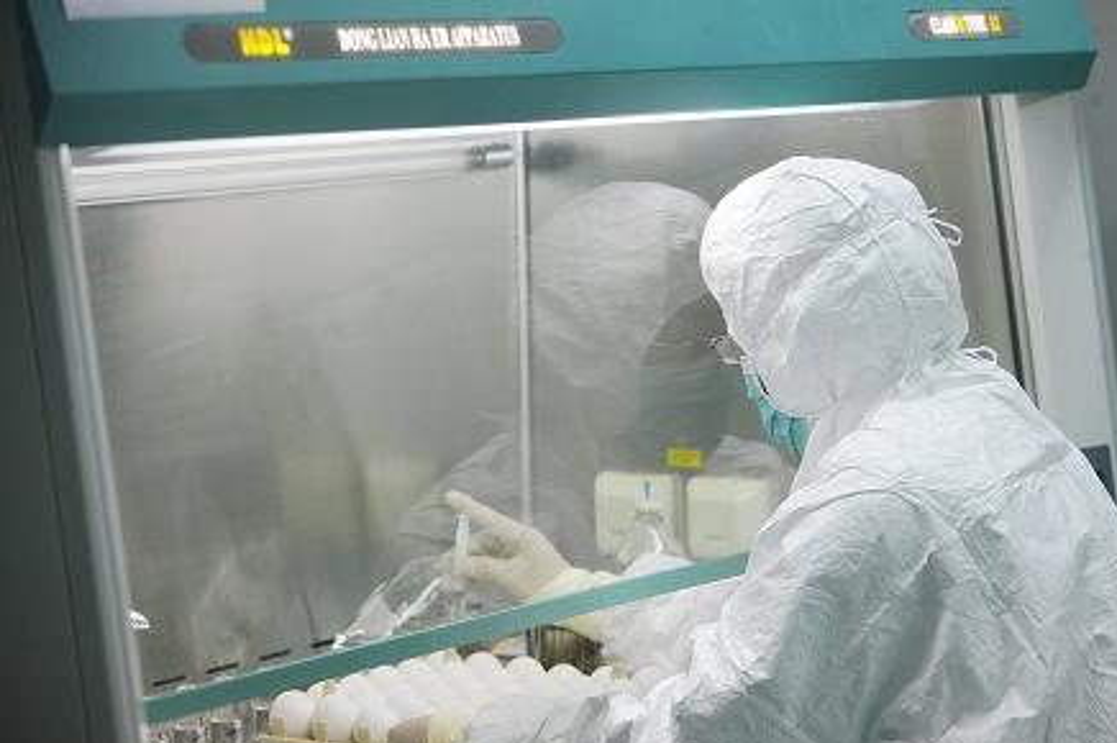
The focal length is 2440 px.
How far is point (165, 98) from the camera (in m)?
1.947
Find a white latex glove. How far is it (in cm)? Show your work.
Position in the image: (505, 552)
Endpoints: (447, 500), (552, 580)
Span in the image = sqrt((552 - 447)**2 + (580 - 500)**2) = 132 px
True span ~ 13.4 cm
Depth = focal length * true span / span in the image = 2440 * 13.4 / 132 = 247.7 cm
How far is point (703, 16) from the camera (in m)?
2.235
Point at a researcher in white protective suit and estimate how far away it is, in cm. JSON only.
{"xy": [874, 598], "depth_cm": 215.0}
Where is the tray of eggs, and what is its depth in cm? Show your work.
Position in the image: (413, 698)
Endpoints: (260, 739), (654, 672)
Span in the image = sqrt((654 - 260)**2 + (739 - 672)**2) = 400 px
True span ~ 40.7 cm
Depth = focal length * true span / span in the image = 2440 * 40.7 / 400 = 248.3 cm
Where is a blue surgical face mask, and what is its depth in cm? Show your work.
Position in the image: (777, 421)
Endpoints: (744, 372), (803, 454)
Span in the image = sqrt((803 - 744)**2 + (454 - 372)**2) = 101 px
True span ~ 10.6 cm
Depth = focal length * true span / span in the image = 2440 * 10.6 / 101 = 256.1 cm
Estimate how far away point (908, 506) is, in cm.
217.5
